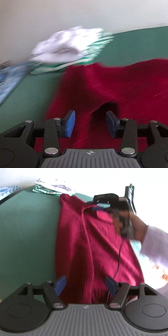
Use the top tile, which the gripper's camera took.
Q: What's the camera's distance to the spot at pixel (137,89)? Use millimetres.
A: 220
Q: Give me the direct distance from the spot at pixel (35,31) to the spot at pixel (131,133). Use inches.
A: 27.4
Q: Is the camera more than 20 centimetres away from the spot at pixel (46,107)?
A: Yes
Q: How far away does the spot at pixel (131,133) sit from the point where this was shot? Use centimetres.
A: 7.7
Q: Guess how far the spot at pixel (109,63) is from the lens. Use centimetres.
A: 33.8
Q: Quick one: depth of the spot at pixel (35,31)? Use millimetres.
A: 628
